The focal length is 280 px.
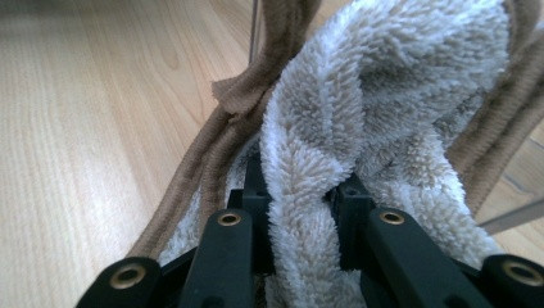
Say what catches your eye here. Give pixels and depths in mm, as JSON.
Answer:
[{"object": "fluffy white towel", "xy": [359, 116], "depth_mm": 78}]

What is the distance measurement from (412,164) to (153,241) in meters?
0.10

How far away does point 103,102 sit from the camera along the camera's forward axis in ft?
0.52

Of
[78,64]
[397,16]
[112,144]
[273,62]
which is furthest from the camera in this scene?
[78,64]

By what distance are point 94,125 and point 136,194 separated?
0.163ft

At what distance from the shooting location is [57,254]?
116mm

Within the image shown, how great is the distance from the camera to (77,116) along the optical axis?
152 mm

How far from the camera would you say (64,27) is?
186 mm

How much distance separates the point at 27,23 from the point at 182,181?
0.547ft

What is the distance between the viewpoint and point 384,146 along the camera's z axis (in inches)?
3.68

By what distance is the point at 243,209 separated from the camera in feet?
0.25

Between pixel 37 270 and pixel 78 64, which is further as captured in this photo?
pixel 78 64

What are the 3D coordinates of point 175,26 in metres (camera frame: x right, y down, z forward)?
(-0.069, -0.092, 0.200)

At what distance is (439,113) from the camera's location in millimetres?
86

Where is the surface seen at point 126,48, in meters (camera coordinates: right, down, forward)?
(-0.096, -0.070, 0.183)

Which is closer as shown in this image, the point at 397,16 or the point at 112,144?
the point at 397,16

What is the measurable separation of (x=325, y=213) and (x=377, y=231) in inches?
0.67

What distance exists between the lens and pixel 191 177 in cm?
12.5
